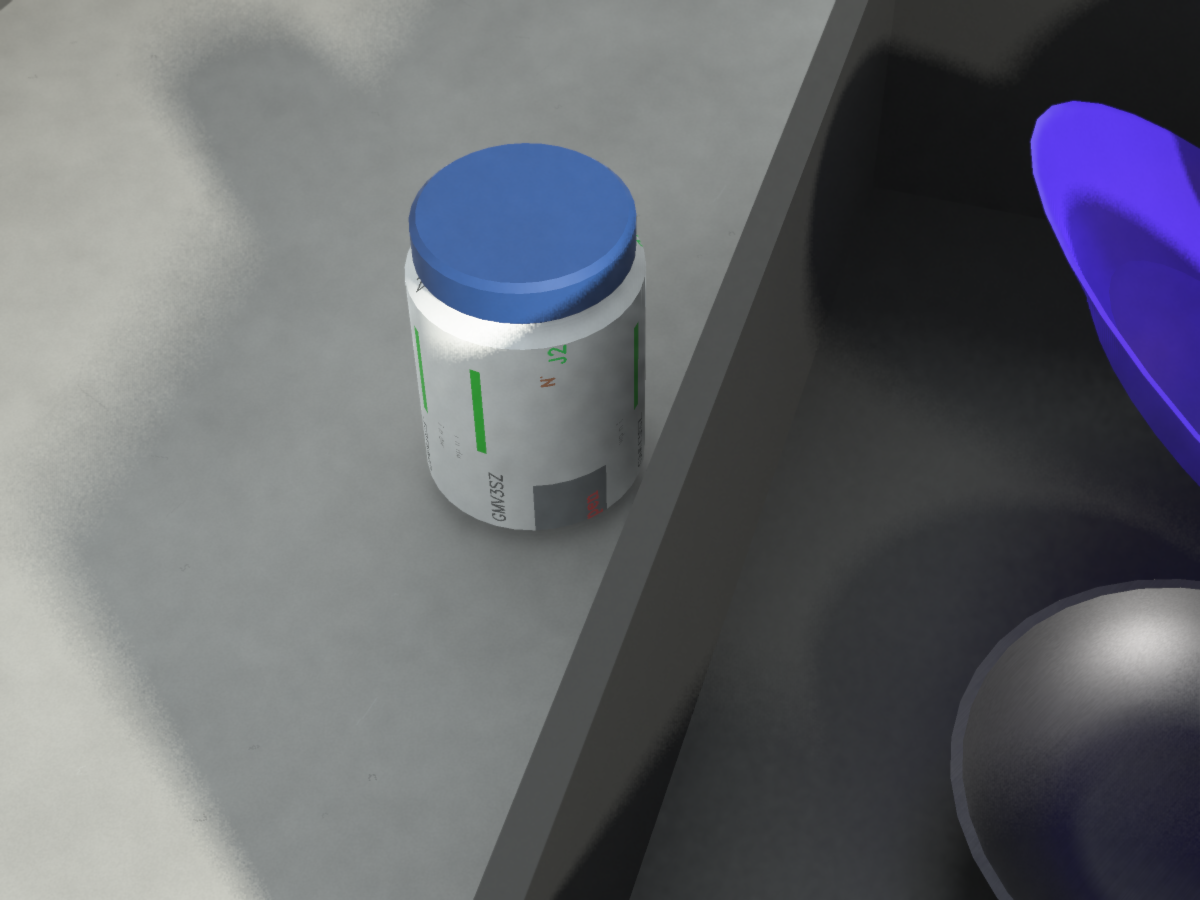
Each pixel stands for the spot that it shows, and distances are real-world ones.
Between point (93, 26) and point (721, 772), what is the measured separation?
425mm

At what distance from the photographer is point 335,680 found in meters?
0.53

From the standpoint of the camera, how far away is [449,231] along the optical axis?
1.640 feet

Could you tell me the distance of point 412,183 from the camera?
0.67 meters

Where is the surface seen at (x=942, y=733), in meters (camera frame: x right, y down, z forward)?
(0.094, 0.078, 0.507)

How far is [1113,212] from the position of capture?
50.3 cm

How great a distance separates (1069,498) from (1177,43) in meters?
0.15

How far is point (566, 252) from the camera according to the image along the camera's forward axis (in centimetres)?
49.4

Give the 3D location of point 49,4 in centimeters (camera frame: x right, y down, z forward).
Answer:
(-22.4, -18.2, 75.2)

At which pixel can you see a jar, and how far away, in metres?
(529,334), 0.497 metres

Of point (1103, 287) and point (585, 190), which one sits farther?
point (585, 190)

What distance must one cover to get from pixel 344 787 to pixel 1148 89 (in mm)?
339

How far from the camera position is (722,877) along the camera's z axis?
18.84 inches

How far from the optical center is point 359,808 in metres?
0.50

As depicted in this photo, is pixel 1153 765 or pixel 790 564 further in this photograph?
pixel 790 564

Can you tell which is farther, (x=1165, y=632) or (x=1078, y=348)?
(x=1078, y=348)

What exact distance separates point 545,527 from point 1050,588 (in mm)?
150

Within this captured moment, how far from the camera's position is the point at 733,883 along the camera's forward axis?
0.48 meters
